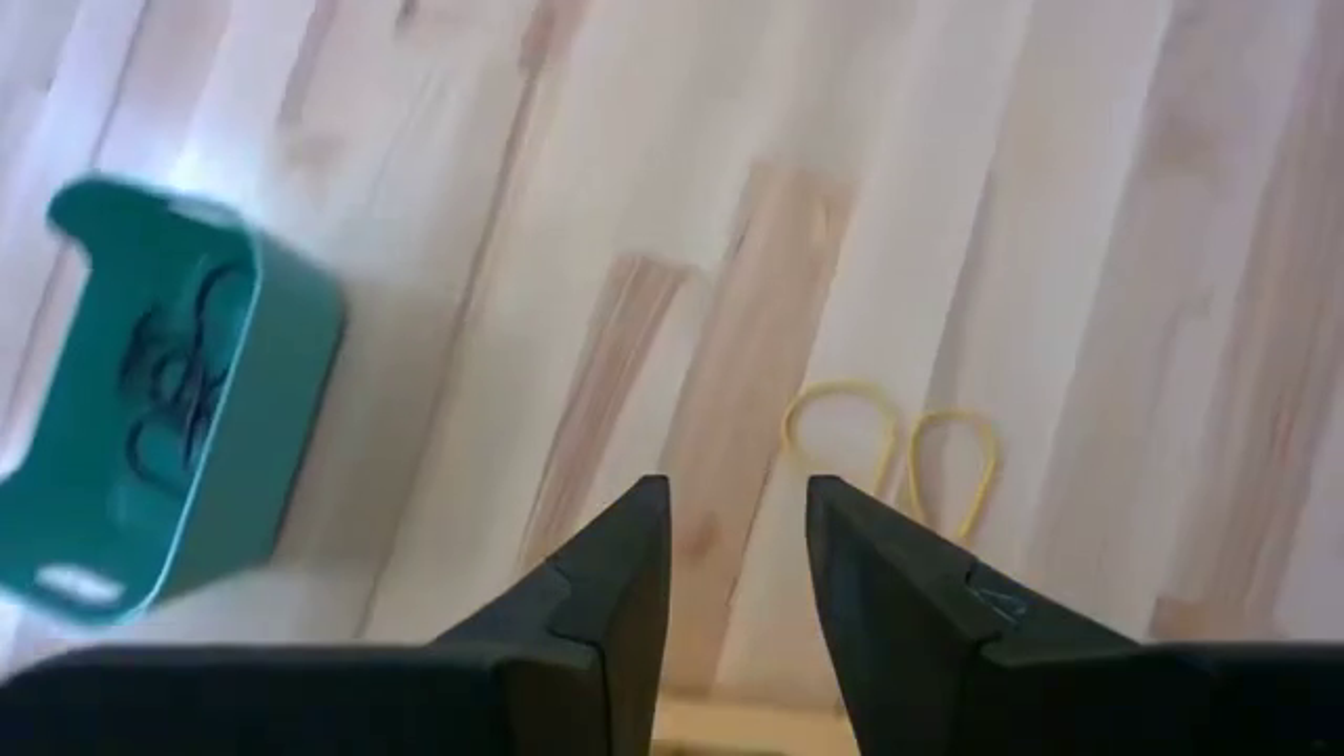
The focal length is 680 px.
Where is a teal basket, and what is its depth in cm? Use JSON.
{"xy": [148, 492], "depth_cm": 29.5}
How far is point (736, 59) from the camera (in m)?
0.275
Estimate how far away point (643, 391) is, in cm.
26.8
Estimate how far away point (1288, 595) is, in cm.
22.3
